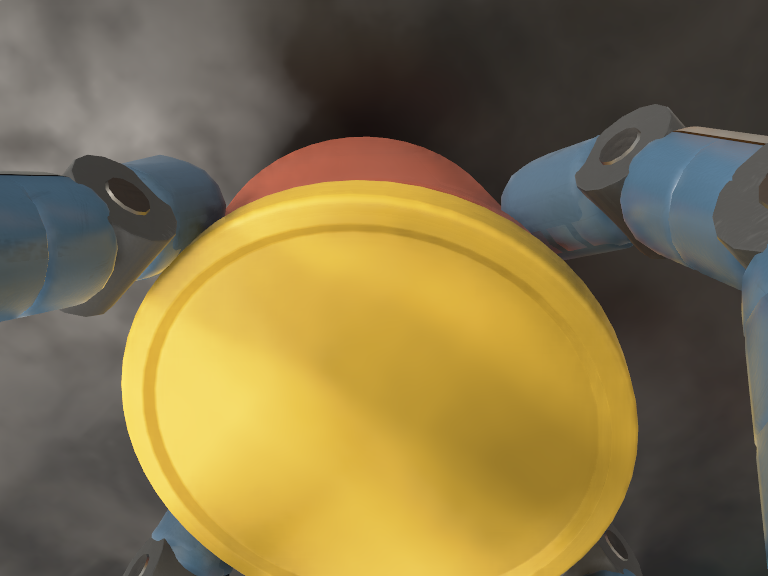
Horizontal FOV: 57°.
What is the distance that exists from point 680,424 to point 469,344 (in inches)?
6.40

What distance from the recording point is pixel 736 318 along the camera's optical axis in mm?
238

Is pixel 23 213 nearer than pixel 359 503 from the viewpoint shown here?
Yes

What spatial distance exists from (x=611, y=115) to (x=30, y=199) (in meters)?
0.16

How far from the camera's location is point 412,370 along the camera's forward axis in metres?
0.14

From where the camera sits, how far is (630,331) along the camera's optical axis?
23.9cm

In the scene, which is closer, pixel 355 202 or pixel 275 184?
pixel 355 202

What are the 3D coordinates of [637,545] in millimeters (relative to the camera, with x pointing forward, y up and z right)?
(291, -105, 103)

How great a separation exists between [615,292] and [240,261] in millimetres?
143

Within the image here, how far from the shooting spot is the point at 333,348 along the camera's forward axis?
0.14 m

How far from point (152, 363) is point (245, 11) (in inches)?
3.83

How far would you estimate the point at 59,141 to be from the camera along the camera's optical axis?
201mm

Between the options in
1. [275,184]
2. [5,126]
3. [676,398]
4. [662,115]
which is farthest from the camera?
[676,398]

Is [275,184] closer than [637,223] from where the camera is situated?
No

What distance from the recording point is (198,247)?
12.9 cm

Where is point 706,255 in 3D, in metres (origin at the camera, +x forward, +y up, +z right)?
(0.099, 0.005, 0.045)

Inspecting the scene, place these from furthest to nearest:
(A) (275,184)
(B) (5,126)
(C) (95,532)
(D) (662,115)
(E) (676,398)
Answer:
1. (C) (95,532)
2. (E) (676,398)
3. (B) (5,126)
4. (A) (275,184)
5. (D) (662,115)

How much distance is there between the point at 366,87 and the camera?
0.20m

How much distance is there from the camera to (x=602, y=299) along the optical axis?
9.16 inches

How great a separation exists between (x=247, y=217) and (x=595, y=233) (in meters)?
0.06

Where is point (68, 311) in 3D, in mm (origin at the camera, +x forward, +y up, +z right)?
(119, -4, -52)

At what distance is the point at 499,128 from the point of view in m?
0.20

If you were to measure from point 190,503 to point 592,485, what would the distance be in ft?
0.28
